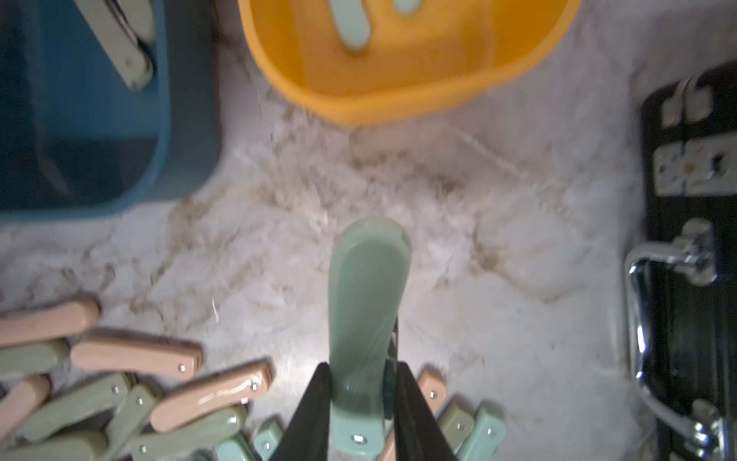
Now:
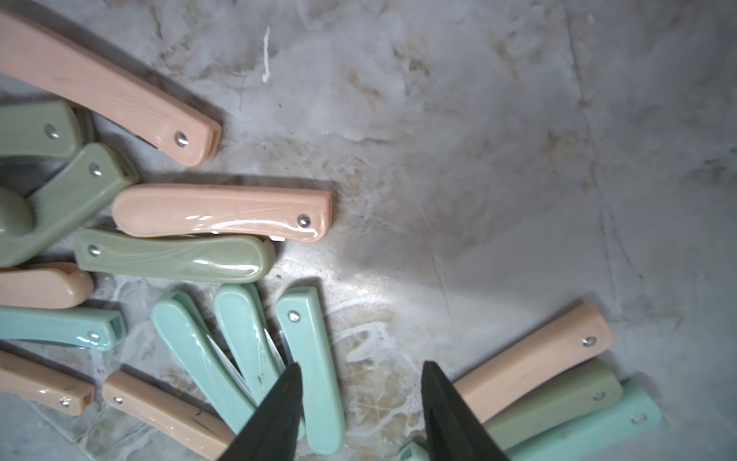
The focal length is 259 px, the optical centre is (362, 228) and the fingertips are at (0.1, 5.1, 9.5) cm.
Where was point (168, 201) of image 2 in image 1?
[180, 403]
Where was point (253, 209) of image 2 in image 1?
[226, 389]
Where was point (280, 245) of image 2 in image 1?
[248, 404]
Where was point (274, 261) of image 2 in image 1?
[246, 415]
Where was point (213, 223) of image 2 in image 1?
[207, 406]
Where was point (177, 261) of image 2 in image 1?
[192, 436]
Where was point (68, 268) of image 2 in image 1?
out of view
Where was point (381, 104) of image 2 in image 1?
[275, 311]
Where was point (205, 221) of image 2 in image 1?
[202, 406]
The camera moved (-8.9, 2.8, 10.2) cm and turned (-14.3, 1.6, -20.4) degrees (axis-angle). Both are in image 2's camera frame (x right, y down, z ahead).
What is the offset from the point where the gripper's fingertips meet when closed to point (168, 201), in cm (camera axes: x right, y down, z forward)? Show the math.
Same point in image 1: (180, 403)
Lens distortion: small, but non-square pixels can throw off triangulation
Estimated depth ≈ 11.2 cm
Right of the camera = (x − centre x) × depth ÷ focal length = (168 − 362) × 11.2 ÷ 259 = -8.4 cm
Down from the camera = (y − centre y) × depth ÷ focal length = (201 − 228) × 11.2 ÷ 259 = -1.2 cm
From the fingertips = (right, down, depth) − fingertips = (-8.4, -1.2, 11.2) − (0.1, 5.1, 9.5) = (-8.5, -6.3, 1.7) cm
Between the fingers? no
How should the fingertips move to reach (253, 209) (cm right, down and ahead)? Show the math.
Same point in image 1: (226, 389)
Lens distortion: small
Corrected for the turn = (226, 389) rotated by (14.3, -1.6, 20.4) degrees = (196, 261)
Disparity in x = 196 − 253 = -57 px
Pixels from centre = 196 − 362 = -166 px
Depth = (focal length × move right − pixels from centre × move ahead) ÷ disparity = (259 × (-8.9) − (-166) × 10.2) ÷ (-57) = (-2305.1 − (-1693.2)) ÷ (-57) = -611.9 ÷ (-57) = 10.7 cm
Right of the camera = (x − centre x) × depth ÷ focal length = (253 − 362) × 10.7 ÷ 259 = -4.5 cm
Down from the camera = (y − centre y) × depth ÷ focal length = (209 − 228) × 10.7 ÷ 259 = -0.8 cm
From the fingertips = (right, down, depth) − fingertips = (-4.5, -0.8, 10.7) − (0.1, 5.1, 9.5) = (-4.6, -5.9, 1.2) cm
Between the fingers? no
